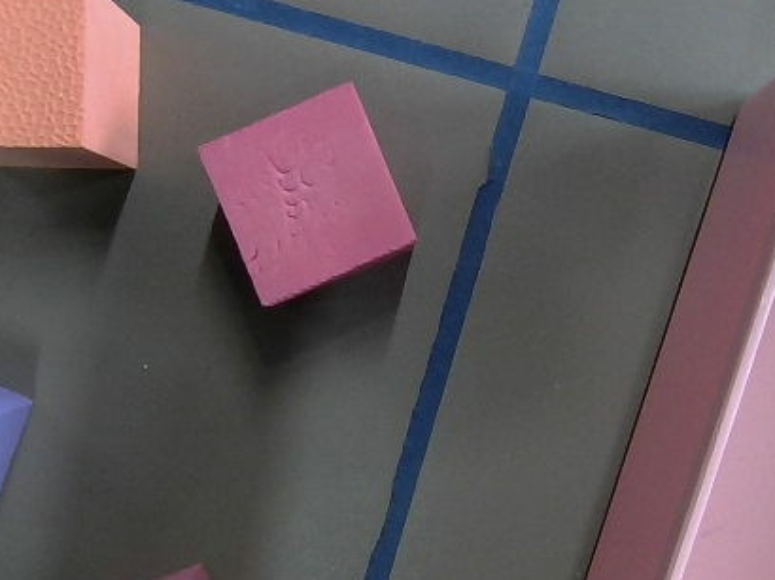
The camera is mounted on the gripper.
1. Would it be wrong to deny that the red block @ (309, 193) is to the left of the orange block @ (25, 63), from the camera's perspective?
no
2. Counting sideways only, which of the red block @ (309, 193) or the orange block @ (25, 63) sits farther from the left side of the frame?
the red block
